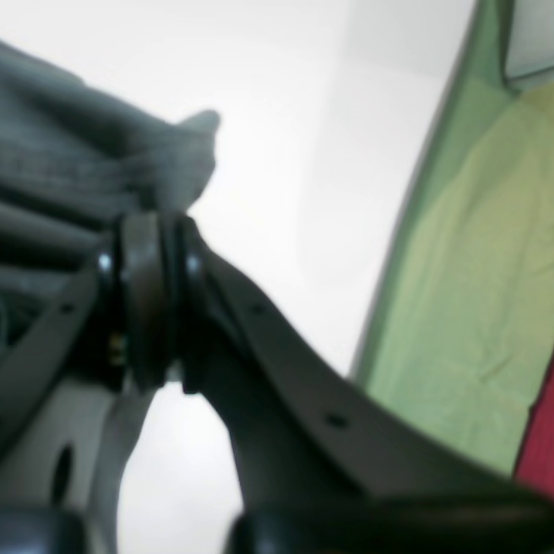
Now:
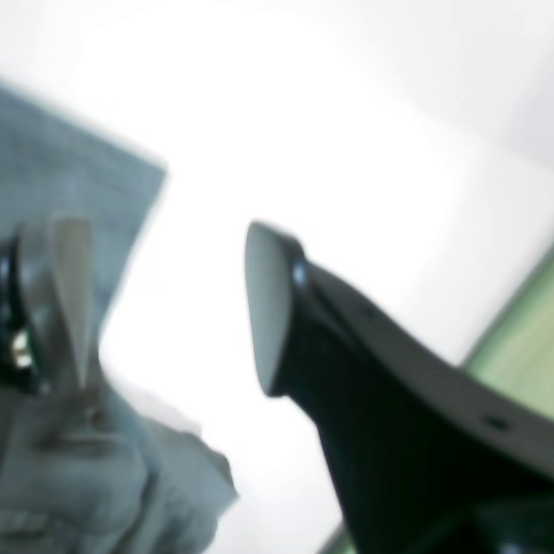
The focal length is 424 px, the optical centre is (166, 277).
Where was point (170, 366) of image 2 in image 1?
hidden
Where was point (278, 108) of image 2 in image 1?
[122, 57]
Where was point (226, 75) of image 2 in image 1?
[63, 36]
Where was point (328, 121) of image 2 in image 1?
[173, 62]
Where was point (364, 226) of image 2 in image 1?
[244, 149]
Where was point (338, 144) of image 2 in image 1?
[190, 80]
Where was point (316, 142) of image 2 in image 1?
[169, 81]
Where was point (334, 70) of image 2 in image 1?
[164, 19]
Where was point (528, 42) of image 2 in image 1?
out of view
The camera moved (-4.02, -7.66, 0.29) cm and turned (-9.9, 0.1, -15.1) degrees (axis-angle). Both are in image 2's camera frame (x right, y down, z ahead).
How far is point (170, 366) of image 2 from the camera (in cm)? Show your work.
Match in image 1: hidden, so can't triangulate
Depth: about 21.2 cm
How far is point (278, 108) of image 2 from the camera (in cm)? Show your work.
Match in image 1: (122, 57)
Lens distortion: small
With the camera's turn undone = (122, 57) rotated by (9.9, -0.1, 15.1) degrees = (192, -50)
Shift in y = -50 - 108 = -158 px
Pixels from centre = -50 - 277 = -327 px
Depth = (focal length * move down - pixels from centre * move ahead) / shift = (424 * (-7.66) - (-327) * 0.29) / (-158) = (-3247.84 - (-94.83)) / (-158) = -3153.01 / (-158) = 20.0 cm
